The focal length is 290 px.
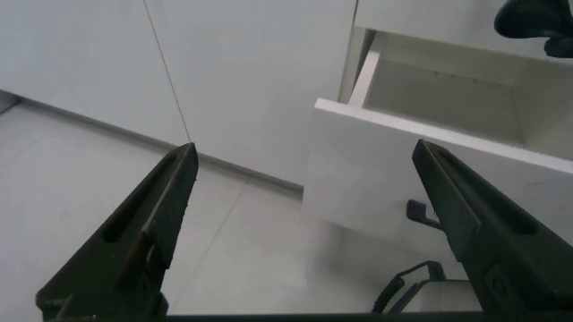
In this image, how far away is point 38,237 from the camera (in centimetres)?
73.8

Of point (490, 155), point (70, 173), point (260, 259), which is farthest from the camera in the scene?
point (70, 173)

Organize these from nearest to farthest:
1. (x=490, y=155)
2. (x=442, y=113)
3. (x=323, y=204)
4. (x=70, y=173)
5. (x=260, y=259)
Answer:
(x=490, y=155) < (x=323, y=204) < (x=442, y=113) < (x=260, y=259) < (x=70, y=173)

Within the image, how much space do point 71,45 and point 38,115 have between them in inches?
19.66

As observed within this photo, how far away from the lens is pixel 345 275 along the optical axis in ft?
2.213

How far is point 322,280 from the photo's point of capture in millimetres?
668

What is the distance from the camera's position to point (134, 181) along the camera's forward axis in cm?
85.2

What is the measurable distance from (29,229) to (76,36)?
0.501m

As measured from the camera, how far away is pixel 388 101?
1.857ft

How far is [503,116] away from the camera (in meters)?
0.549

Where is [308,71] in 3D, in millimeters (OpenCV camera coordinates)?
(44, -158, 497)

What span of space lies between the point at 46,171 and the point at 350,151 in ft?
3.089

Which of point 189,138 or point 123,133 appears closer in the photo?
point 189,138

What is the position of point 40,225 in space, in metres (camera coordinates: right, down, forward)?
(-0.622, 0.158, 0.758)

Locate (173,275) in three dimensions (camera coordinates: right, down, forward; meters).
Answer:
(-0.252, 0.257, 0.683)

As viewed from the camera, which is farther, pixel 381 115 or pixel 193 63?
pixel 193 63

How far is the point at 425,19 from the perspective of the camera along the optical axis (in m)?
0.377

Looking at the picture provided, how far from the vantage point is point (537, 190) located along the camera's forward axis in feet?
0.883

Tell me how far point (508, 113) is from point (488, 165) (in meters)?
0.391

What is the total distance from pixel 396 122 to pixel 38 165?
102.4 cm

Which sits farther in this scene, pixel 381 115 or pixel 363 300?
pixel 363 300

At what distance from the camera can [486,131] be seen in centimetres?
52.1

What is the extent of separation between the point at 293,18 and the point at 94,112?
67.9 centimetres
